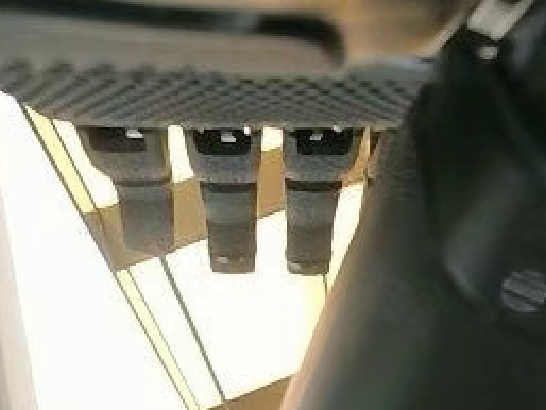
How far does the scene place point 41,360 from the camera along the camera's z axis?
0.384m

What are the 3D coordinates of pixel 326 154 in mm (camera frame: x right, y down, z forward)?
(11, -10, 137)

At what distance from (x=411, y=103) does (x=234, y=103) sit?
0.078 ft

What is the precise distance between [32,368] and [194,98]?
1.078 feet

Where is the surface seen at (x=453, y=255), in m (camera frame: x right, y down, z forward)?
(0.015, 0.004, 0.053)

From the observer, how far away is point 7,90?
3.13 inches

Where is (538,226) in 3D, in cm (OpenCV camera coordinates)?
(2.1, 0.2, 5.0)

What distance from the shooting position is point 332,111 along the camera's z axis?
0.253ft

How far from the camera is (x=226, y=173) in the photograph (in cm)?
14.8

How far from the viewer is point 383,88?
0.219 ft

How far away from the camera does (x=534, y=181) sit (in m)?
0.050

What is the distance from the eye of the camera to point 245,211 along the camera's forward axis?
0.163m

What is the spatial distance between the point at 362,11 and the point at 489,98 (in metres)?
0.012

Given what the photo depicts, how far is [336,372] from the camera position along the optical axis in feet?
0.205

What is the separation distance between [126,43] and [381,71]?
2.3 cm

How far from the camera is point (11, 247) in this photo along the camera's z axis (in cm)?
43.4

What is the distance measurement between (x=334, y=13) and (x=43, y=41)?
0.026 meters

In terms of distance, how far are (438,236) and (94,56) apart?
3.5cm
